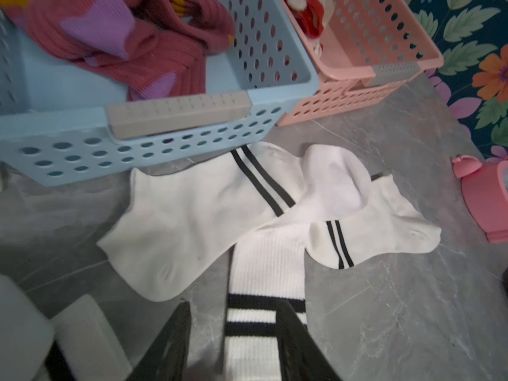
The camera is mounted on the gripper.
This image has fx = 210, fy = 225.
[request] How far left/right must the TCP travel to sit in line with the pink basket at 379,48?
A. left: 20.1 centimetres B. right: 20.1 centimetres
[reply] B.
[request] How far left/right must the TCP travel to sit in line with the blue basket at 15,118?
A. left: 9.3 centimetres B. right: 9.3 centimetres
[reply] A.
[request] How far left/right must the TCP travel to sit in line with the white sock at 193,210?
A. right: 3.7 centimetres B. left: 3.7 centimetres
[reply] B.
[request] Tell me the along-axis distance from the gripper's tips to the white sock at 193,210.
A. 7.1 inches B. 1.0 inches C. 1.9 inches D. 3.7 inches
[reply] D.
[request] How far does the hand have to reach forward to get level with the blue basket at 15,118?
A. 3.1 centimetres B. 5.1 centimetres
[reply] A.
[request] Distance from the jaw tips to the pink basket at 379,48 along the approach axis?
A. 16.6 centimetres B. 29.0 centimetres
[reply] B.
